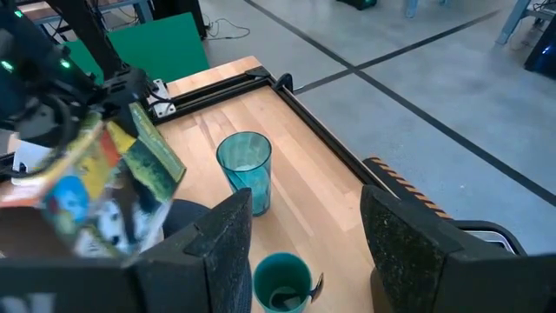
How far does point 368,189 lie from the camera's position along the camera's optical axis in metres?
0.100

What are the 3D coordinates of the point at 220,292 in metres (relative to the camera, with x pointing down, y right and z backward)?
(0.033, -0.014, -0.068)

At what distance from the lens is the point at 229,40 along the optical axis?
10.032 feet

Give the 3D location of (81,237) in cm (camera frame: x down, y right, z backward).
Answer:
(8.2, -19.4, -27.7)

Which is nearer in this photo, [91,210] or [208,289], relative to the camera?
[208,289]

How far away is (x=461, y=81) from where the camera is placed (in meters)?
2.263

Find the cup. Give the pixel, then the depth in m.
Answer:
(282, 283), 0.443 m

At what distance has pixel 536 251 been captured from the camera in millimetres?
1308

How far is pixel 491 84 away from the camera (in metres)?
2.209

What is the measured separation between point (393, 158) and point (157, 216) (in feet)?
5.299

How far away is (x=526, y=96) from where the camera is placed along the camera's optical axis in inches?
81.87

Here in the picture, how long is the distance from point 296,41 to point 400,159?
1.798 m

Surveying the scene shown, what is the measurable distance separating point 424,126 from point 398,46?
1179 mm

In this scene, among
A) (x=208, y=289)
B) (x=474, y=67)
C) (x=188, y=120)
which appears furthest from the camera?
(x=474, y=67)

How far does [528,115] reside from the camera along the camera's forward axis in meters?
1.939

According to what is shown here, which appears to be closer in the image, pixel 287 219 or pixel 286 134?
pixel 287 219

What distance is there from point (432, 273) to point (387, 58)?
9.364 feet

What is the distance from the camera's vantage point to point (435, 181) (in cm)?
161.5
